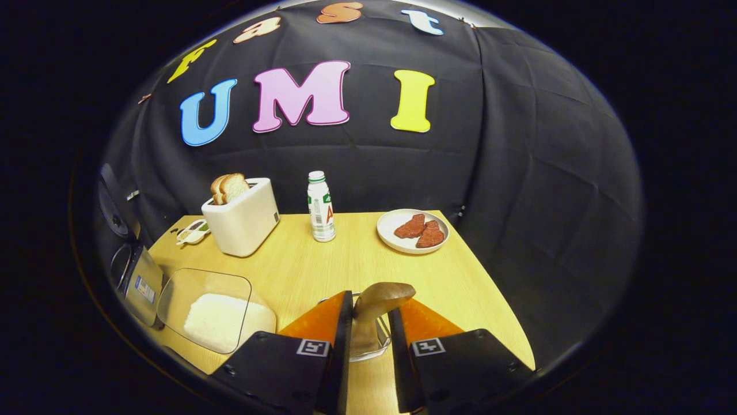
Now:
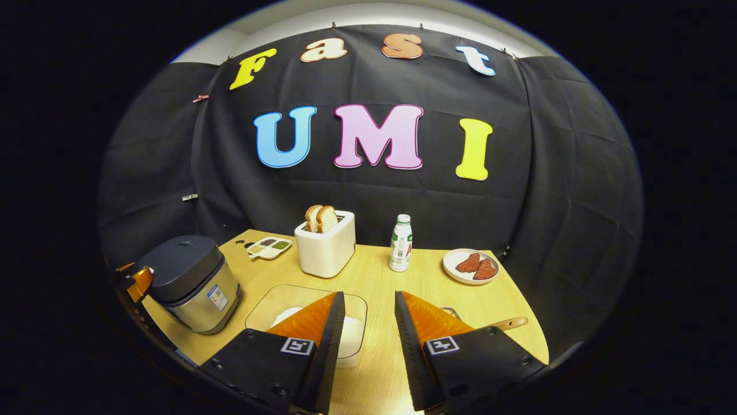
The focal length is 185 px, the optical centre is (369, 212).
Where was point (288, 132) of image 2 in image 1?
[209, 108]
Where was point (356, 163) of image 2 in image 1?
[275, 126]
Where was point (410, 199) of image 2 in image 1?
[338, 157]
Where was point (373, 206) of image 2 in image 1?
[298, 169]
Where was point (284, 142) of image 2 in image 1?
[205, 119]
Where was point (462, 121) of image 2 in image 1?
[397, 72]
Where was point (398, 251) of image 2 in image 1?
[315, 216]
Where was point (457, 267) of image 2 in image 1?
[395, 232]
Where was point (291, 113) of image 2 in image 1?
[213, 89]
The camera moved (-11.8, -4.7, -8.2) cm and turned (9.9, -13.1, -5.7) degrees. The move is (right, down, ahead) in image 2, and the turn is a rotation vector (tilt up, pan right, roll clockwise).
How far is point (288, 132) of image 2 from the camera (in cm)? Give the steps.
Same point in image 1: (209, 108)
Lens distortion: too large to triangulate
Depth ≈ 69.7 cm
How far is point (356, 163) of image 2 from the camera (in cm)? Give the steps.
Same point in image 1: (275, 126)
Lens distortion: too large to triangulate
Depth ≈ 72.6 cm
